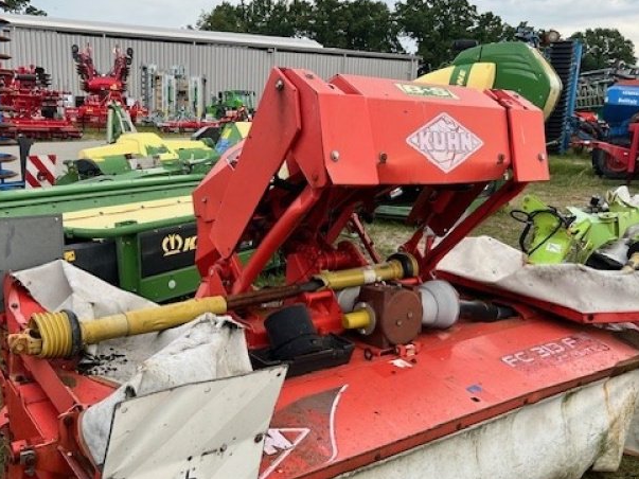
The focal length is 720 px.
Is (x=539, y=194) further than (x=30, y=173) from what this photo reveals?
Yes

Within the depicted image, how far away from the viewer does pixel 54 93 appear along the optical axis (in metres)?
17.6

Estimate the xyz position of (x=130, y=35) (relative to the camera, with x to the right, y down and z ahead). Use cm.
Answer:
(-710, -767, 2713)

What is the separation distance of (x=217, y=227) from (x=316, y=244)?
0.43 metres

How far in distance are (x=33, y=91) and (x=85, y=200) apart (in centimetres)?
1402

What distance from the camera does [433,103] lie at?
2.46 m

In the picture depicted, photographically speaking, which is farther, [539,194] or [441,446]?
[539,194]

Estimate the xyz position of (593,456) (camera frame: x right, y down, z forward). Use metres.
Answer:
(1.11, 0.88, 2.93)

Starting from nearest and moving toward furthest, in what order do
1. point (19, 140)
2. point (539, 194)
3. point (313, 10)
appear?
point (19, 140)
point (539, 194)
point (313, 10)

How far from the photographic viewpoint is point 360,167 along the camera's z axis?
2.23 m

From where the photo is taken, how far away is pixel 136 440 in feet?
5.48

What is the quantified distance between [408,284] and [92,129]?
16.7 m

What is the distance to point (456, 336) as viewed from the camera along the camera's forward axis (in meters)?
3.07

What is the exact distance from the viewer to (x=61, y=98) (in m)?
17.8

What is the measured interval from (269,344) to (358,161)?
0.88 meters

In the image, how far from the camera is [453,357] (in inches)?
111

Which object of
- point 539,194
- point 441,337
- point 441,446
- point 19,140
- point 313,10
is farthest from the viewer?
point 313,10

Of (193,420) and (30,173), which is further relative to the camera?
(30,173)

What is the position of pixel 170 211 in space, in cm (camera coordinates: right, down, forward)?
(-97, -18, 467)

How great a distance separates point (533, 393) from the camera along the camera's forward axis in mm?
2605

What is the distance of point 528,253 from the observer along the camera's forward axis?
4.45m

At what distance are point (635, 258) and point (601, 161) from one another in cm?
972

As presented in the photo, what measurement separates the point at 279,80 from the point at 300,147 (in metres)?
0.23
